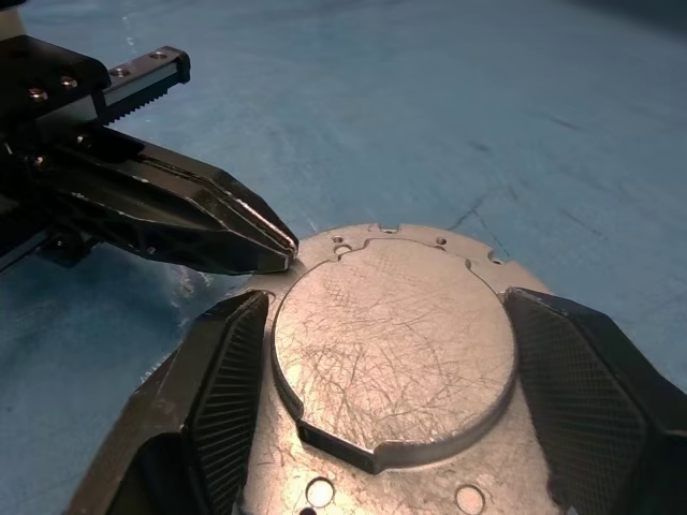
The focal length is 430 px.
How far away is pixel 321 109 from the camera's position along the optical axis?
26.6 cm

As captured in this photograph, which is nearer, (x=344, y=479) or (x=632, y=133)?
(x=344, y=479)

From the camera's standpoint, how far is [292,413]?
0.087 meters

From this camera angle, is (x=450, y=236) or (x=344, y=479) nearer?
(x=344, y=479)

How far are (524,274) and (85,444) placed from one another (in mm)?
137

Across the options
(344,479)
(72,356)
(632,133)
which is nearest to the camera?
(344,479)

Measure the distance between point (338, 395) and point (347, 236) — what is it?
0.183ft

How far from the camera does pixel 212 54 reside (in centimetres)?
32.8

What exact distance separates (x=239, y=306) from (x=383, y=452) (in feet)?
0.138

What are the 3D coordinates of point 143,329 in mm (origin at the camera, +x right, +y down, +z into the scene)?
(-71, 26, 151)

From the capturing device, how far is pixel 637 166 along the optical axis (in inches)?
8.84

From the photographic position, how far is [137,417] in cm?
6.2

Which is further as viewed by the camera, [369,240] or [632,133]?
[632,133]

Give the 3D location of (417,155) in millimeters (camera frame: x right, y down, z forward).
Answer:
(42, -56, 231)

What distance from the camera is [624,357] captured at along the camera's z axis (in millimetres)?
69

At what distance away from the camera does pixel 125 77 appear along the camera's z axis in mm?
139

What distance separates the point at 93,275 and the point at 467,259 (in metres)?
0.144

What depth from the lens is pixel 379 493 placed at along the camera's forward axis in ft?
0.245

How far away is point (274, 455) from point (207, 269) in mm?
62

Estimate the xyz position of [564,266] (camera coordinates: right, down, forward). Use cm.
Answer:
(9.2, 0.4, 17.3)

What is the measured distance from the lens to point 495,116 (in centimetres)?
26.2

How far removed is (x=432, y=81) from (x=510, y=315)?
0.242 metres

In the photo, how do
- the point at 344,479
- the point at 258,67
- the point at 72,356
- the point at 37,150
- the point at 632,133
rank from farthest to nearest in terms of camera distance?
the point at 258,67
the point at 632,133
the point at 72,356
the point at 37,150
the point at 344,479
